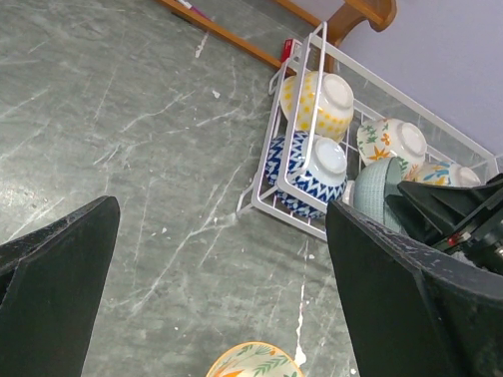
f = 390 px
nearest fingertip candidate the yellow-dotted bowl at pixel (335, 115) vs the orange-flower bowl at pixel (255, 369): The orange-flower bowl
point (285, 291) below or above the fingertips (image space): Below
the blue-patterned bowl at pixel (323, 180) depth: 45.1cm
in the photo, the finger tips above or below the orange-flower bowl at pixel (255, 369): Above
